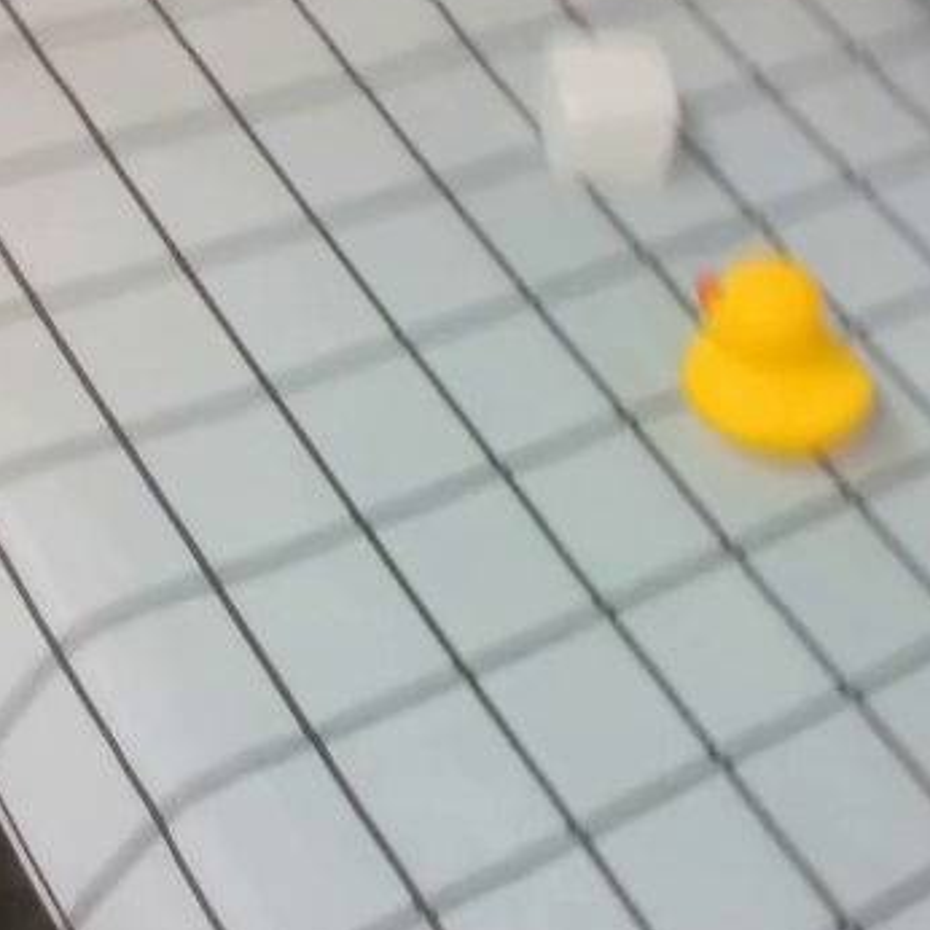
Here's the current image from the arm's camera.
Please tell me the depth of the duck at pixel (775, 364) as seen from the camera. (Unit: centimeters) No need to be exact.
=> 41 centimeters, roughly.
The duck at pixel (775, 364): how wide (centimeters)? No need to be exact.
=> Roughly 4 centimeters.
